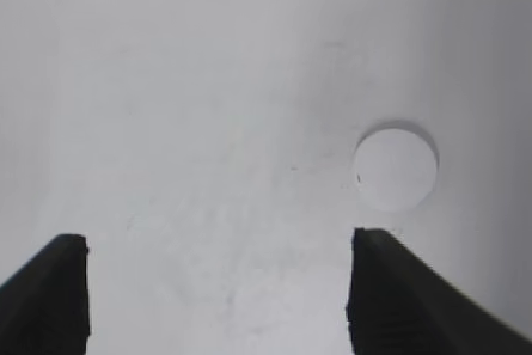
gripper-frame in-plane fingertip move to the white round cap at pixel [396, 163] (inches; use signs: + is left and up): [-3.4, -1.8]
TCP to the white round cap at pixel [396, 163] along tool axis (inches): 5.9
